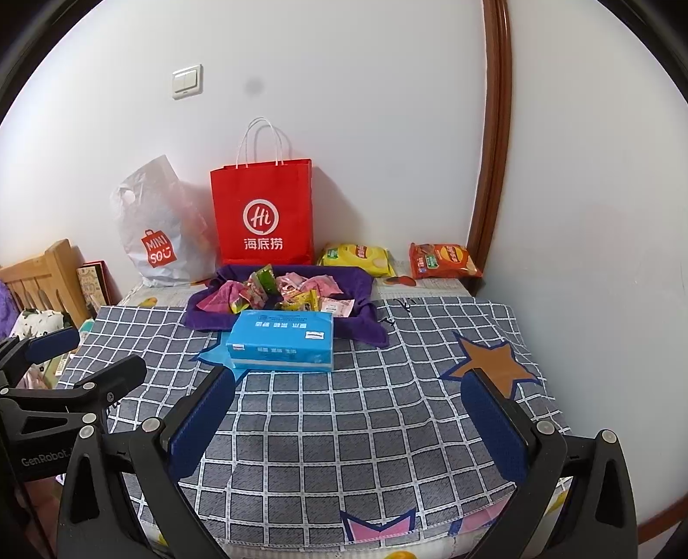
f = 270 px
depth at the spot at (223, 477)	22 centimeters
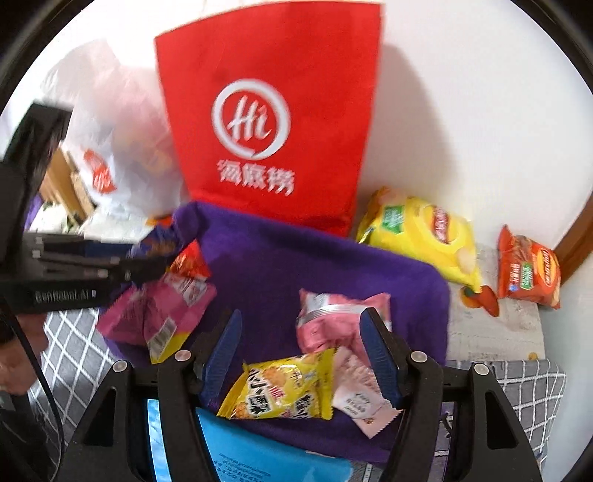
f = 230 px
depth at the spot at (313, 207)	24 centimeters
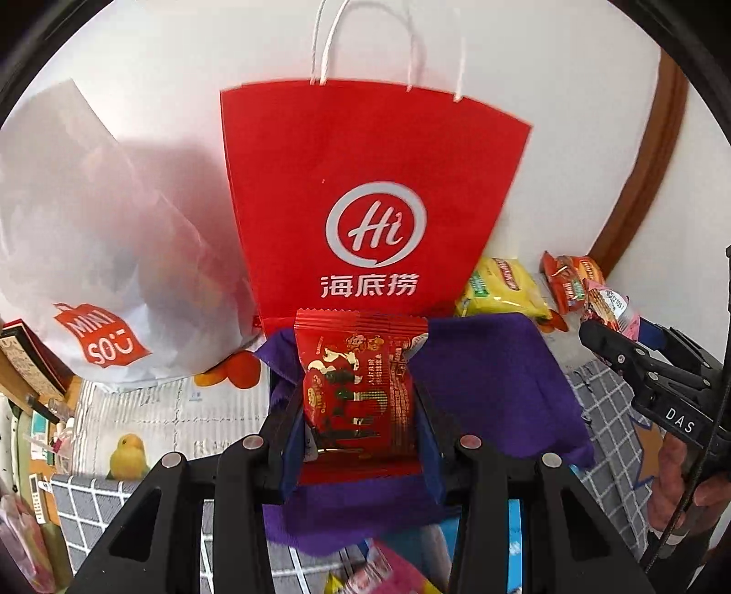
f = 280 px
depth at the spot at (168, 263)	19 centimeters
